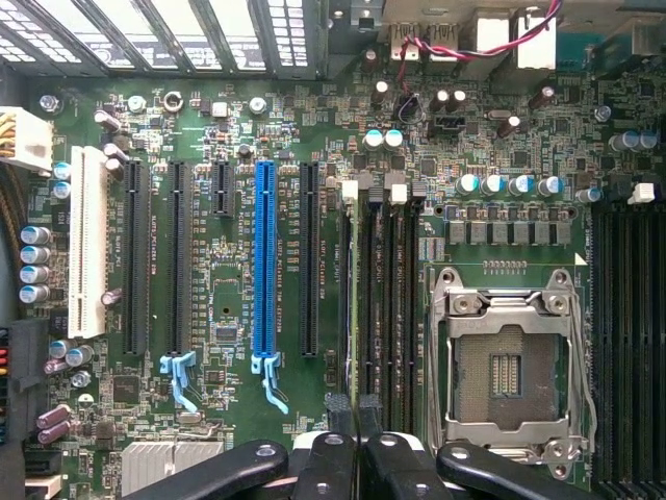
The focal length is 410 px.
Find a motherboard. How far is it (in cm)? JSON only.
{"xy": [229, 145], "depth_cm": 20.0}
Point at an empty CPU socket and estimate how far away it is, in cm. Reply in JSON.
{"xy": [507, 358], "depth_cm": 19.9}
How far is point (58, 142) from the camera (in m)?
0.197
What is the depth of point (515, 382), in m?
0.198
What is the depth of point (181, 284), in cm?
19.4
